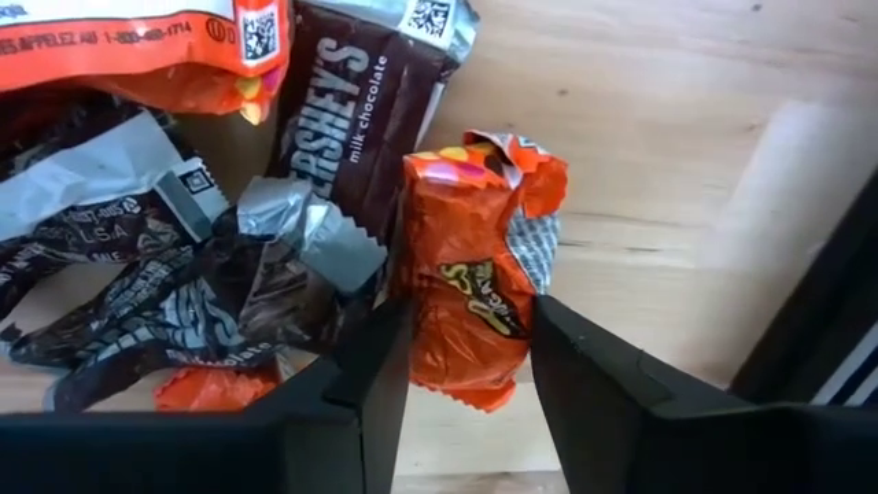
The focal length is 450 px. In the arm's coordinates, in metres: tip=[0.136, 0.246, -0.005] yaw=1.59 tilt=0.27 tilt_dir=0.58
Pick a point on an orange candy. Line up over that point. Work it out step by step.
Orange candy: pixel (425, 342)
Where the gripper would land: (481, 320)
Gap right in the picture ≈ -0.014 m
Gap up in the picture ≈ 0.003 m
Picture right, in the arm's axes = (cos(yaw), sin(yaw)) = (cos(1.59), sin(1.59)) = (-0.019, 1.000)
Picture up, in the arm's axes = (-sin(yaw), cos(yaw)) = (-1.000, -0.019)
Move = gap right × picture right + gap up × picture up = -0.014 × (-0.019, 1.000) + 0.003 × (-1.000, -0.019) = (-0.003, -0.014) m
Goal = tip + move = (0.136, 0.246) + (-0.003, -0.014) = (0.133, 0.232) m
Distance to move = √((-0.003)² + (-0.014)²) = 0.014 m
Lined up before moving (within 0.02 m)? 0.014 < 0.02, so yes
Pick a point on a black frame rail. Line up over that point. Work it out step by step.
Black frame rail: pixel (823, 342)
Where the gripper would land: (481, 320)
Gap right in the picture ≈ 0.103 m
Gap up in the picture ≈ -0.019 m
Picture right, in the arm's axes = (cos(yaw), sin(yaw)) = (cos(1.59), sin(1.59)) = (-0.019, 1.000)
Picture up, in the arm's axes = (-sin(yaw), cos(yaw)) = (-1.000, -0.019)
Move = gap right × picture right + gap up × picture up = 0.103 × (-0.019, 1.000) + (-0.019) × (-1.000, -0.019) = (0.017, 0.103) m
Goal = tip + move = (0.136, 0.246) + (0.017, 0.103) = (0.153, 0.349) m
Distance to move = √(0.017² + 0.103²) = 0.104 m
Lined up before moving (within 0.02 m)? 0.104 ≥ 0.02, so no
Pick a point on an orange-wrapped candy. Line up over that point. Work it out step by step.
Orange-wrapped candy: pixel (473, 297)
Where the gripper would land: (481, 320)
Gap right in the picture ≈ -0.004 m
Gap up in the picture ≈ 0.015 m
Picture right, in the arm's axes = (cos(yaw), sin(yaw)) = (cos(1.59), sin(1.59)) = (-0.019, 1.000)
Picture up, in the arm's axes = (-sin(yaw), cos(yaw)) = (-1.000, -0.019)
Move = gap right × picture right + gap up × picture up = -0.004 × (-0.019, 1.000) + 0.015 × (-1.000, -0.019) = (-0.015, -0.004) m
Goal = tip + move = (0.136, 0.246) + (-0.015, -0.004) = (0.121, 0.242) m
Distance to move = √((-0.015)² + (-0.004)²) = 0.016 m
Lined up before moving (within 0.02 m)? 0.016 < 0.02, so yes
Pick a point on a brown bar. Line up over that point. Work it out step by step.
Brown bar: pixel (358, 95)
Where the gripper would land: (481, 320)
Gap right in the picture ≈ -0.024 m
Gap up in the picture ≈ 0.055 m
Picture right, in the arm's axes = (cos(yaw), sin(yaw)) = (cos(1.59), sin(1.59)) = (-0.019, 1.000)
Picture up, in the arm's axes = (-sin(yaw), cos(yaw)) = (-1.000, -0.019)
Move = gap right × picture right + gap up × picture up = -0.024 × (-0.019, 1.000) + 0.055 × (-1.000, -0.019) = (-0.055, -0.025) m
Goal = tip + move = (0.136, 0.246) + (-0.055, -0.025) = (0.081, 0.221) m
Distance to move = √((-0.055)² + (-0.025)²) = 0.060 m
Lined up before moving (within 0.02 m)? 0.060 ≥ 0.02, so no
